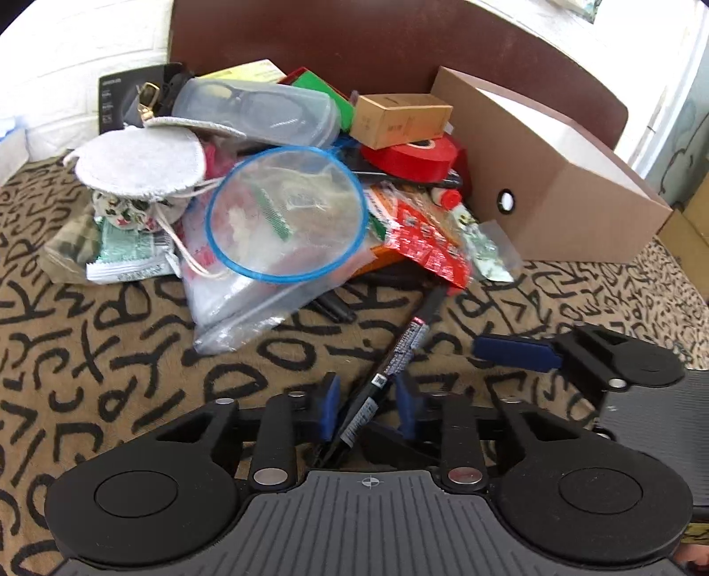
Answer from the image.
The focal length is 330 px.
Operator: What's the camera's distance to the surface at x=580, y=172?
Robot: Relative to the camera, the surface at x=580, y=172 sits at a depth of 221 millimeters.
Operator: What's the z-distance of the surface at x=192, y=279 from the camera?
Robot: The z-distance from the camera to the surface at x=192, y=279 is 172 millimeters.
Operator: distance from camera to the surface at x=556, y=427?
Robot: Relative to the camera, the surface at x=556, y=427 sits at a depth of 77 millimeters.
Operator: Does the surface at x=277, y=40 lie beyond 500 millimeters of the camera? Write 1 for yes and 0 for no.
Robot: 0
